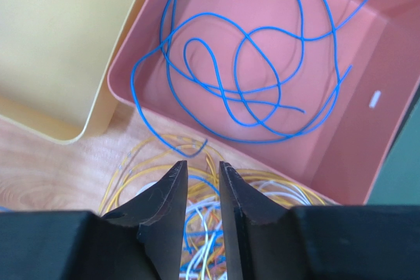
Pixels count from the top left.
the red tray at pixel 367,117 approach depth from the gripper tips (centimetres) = 6.4
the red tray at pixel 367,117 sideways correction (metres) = 0.136 to the right
